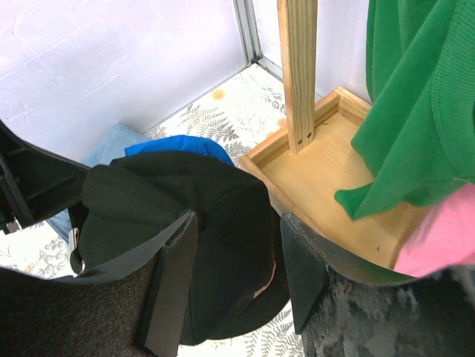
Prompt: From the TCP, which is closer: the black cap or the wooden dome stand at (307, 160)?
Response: The black cap.

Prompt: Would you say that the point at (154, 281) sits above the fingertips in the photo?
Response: No.

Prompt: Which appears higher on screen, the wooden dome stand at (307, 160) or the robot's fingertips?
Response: The wooden dome stand at (307, 160).

